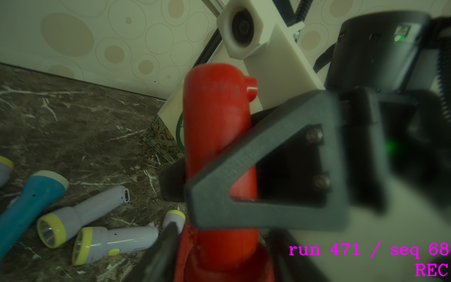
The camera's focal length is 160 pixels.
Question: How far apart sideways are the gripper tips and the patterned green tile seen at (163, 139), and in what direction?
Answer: Lining my fingers up with the patterned green tile seen at (163, 139) takes a sideways move of 18.3 centimetres left.

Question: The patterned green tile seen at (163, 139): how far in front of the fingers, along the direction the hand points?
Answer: Only counting the approach direction, the patterned green tile seen at (163, 139) is forward of the fingertip plane by 37.3 centimetres.

